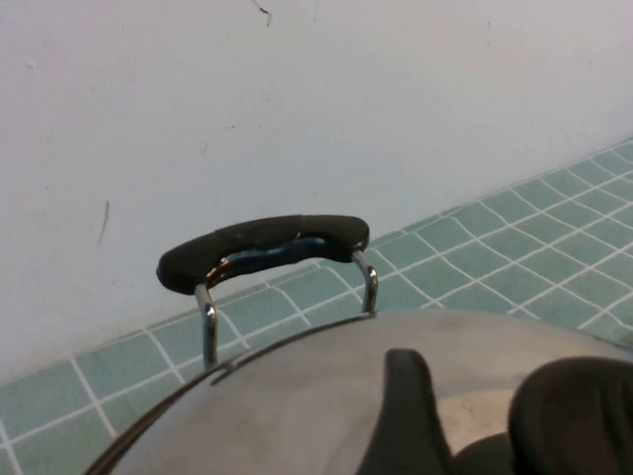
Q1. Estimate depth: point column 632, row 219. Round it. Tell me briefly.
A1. Maybe 0.65 m.

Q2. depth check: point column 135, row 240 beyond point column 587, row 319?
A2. no

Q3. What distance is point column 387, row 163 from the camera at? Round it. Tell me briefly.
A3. Close to 0.51 m.

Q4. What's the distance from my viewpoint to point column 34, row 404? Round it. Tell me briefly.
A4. It's roughly 0.40 m from the lens.

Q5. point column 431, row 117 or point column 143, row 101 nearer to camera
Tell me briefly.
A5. That would be point column 143, row 101.

